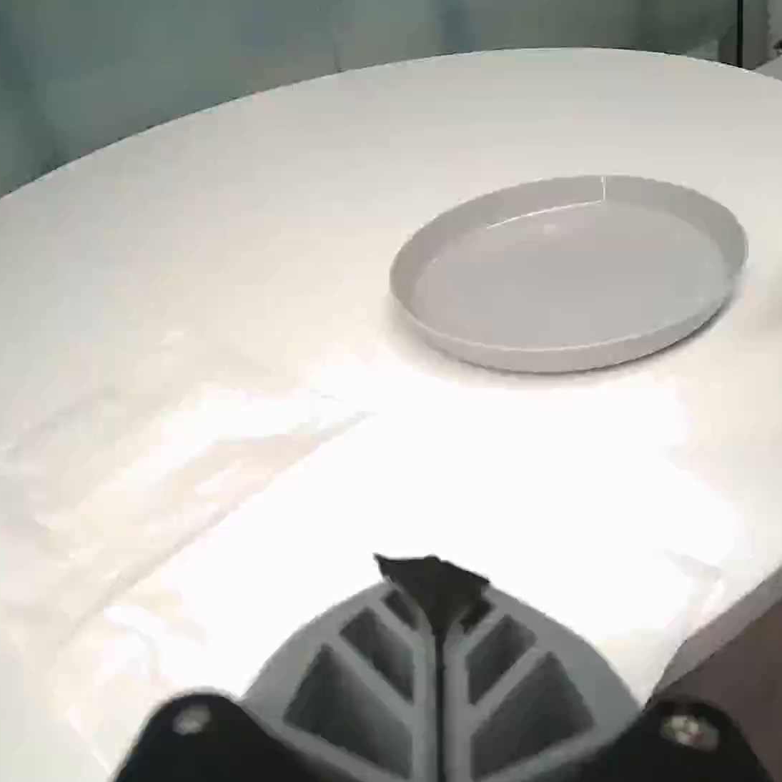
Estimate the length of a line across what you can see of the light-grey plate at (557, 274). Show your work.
True size: about 18.2 cm
Edge pixels: (393, 293), (746, 254)
Size in the image = sqrt((746 - 393)^2 + (293 - 254)^2) = 355 px
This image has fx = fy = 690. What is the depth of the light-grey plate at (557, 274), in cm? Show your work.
Distance from the camera = focal length * true size / size in the image = 690 * 18.2 / 355 = 35.4 cm
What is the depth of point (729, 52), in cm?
186.9
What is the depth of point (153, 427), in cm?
33.7
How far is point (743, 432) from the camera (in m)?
0.265
